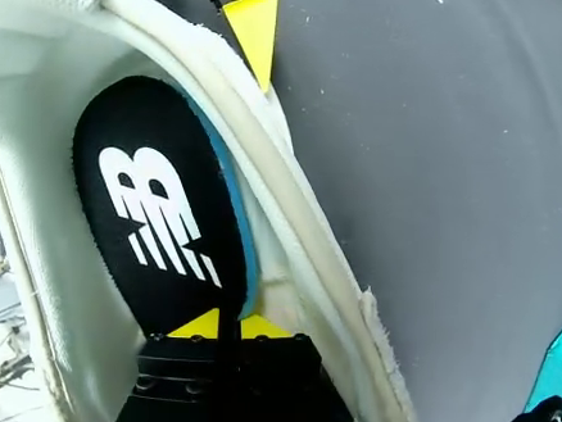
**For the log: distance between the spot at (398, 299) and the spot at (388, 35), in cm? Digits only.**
13.3

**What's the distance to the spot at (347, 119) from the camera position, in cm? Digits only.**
11.6

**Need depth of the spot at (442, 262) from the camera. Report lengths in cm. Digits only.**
12.3

